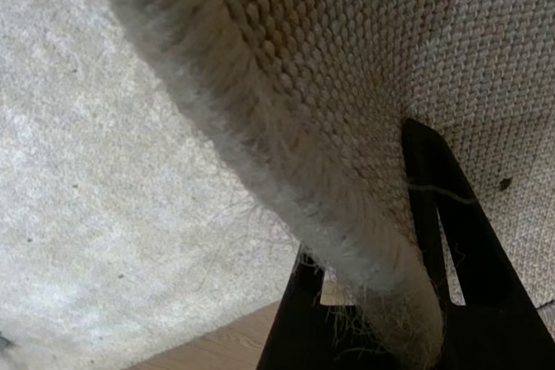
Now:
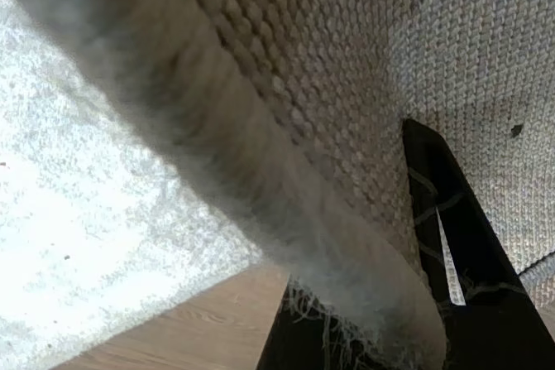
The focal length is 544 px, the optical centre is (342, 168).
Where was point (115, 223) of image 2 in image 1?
[170, 246]
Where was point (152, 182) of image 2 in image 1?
[210, 209]
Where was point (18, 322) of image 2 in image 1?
[66, 336]
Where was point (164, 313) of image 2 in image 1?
[204, 335]
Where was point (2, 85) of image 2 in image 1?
[86, 115]
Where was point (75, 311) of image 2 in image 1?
[120, 329]
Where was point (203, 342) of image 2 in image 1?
[237, 366]
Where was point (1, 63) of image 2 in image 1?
[87, 95]
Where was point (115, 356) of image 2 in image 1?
out of view
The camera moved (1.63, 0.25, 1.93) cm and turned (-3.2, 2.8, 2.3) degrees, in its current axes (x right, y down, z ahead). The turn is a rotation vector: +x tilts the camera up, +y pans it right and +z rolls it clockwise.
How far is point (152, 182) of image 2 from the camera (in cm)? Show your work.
In image 1: (210, 209)
Lens distortion: small
Without the rotation = (210, 209) rotated by (3.2, -2.8, -2.3) degrees = (183, 185)
Shift in x = 183 - 152 = 31 px
Pixels from centre = 183 - 342 = -159 px
Depth = (focal length × move right - pixels from centre × move ahead) / shift = (544 × 1.63 - (-159) × 1.93) / 31 = (886.72 - (-306.87)) / 31 = 1193.59 / 31 = 38.5 cm
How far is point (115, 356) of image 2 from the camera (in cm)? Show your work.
In image 1: out of view, so can't triangulate
Depth by eye ≈ 66.2 cm
